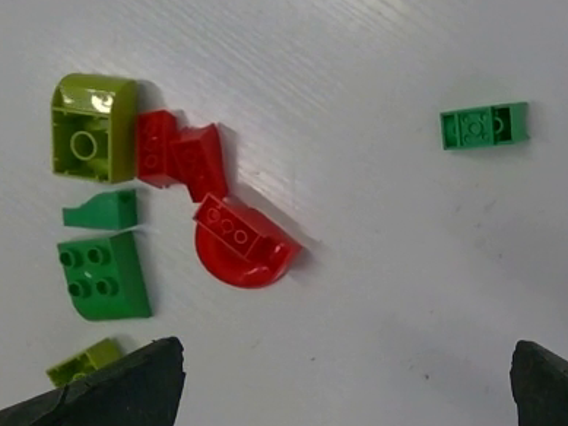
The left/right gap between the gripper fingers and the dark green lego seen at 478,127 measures five centimetres right.
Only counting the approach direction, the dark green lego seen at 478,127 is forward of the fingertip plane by twelve centimetres.
